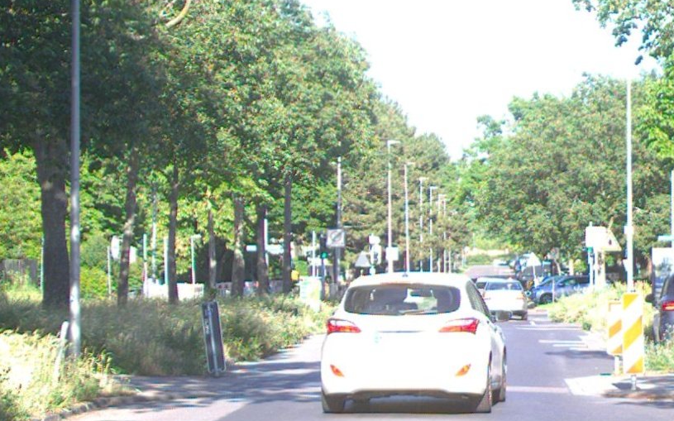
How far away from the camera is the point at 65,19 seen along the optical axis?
1676 inches

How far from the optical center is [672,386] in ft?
116

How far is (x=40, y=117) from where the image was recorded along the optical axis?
40.8 m

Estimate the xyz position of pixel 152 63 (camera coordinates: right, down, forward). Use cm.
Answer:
(-263, -208, 4089)

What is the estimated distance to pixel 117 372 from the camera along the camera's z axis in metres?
34.2

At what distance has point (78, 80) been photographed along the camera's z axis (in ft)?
135

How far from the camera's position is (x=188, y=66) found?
47010 millimetres

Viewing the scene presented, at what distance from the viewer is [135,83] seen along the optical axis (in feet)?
135

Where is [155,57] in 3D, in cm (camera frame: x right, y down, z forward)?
(-260, -219, 4108)

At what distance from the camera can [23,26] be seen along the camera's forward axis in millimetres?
41613

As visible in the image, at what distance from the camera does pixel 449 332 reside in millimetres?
28785
